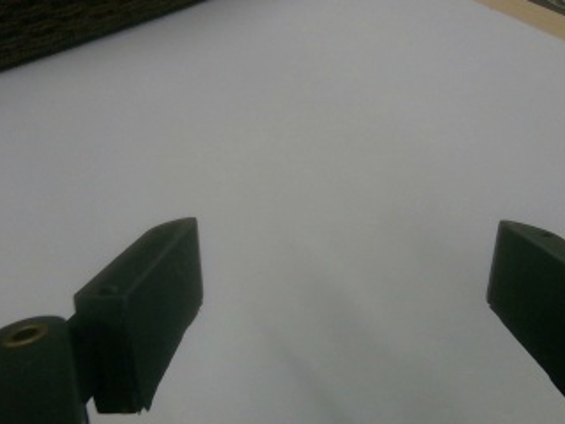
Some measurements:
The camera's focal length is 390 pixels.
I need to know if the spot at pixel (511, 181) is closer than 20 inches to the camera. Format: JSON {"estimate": true}
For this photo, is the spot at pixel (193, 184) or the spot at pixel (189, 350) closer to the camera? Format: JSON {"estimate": "spot at pixel (189, 350)"}
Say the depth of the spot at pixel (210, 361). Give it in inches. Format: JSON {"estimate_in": 7.4}
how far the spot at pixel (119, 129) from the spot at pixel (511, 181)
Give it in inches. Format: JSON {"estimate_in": 11.0}
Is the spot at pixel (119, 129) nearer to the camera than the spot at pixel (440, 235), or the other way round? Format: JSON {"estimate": "spot at pixel (440, 235)"}
